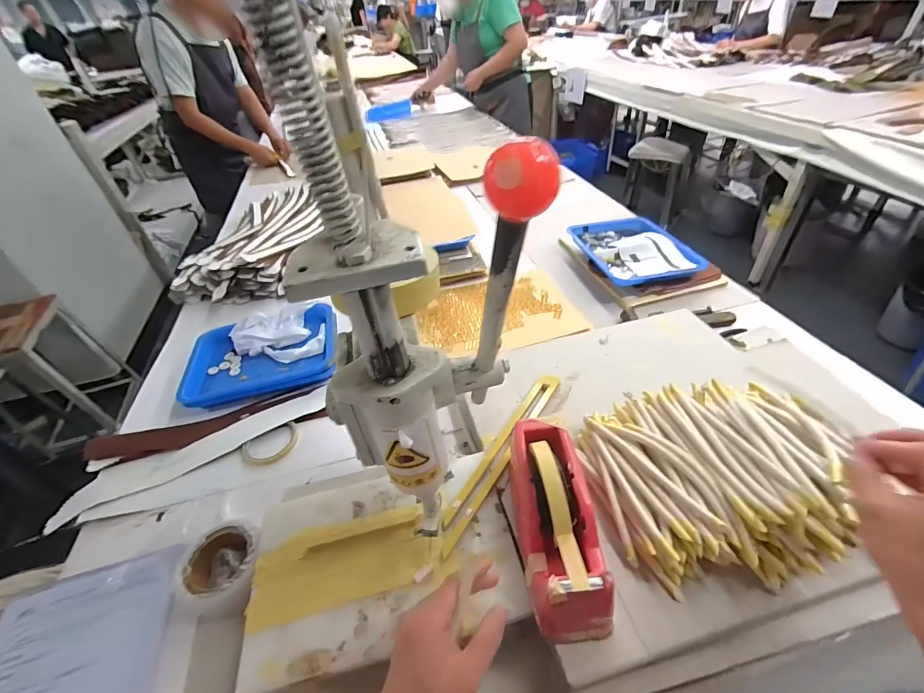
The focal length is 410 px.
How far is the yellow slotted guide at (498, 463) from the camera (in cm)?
55.8
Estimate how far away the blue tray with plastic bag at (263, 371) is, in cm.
82.0
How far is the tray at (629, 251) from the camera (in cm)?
97.7
